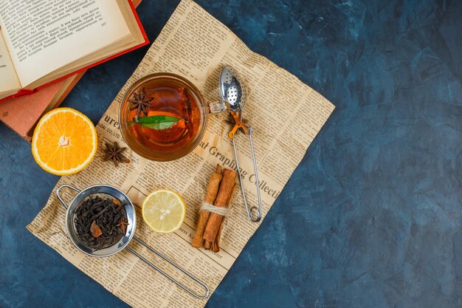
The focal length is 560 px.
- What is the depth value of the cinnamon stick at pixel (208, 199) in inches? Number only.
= 24
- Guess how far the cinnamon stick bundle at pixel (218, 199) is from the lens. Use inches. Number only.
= 24
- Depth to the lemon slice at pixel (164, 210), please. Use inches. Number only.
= 23
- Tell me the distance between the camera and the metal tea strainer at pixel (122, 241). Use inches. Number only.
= 23
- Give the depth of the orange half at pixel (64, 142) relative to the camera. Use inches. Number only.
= 23
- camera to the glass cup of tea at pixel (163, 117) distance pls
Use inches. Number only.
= 22
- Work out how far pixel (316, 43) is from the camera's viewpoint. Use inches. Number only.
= 24
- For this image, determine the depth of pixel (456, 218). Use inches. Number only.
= 25
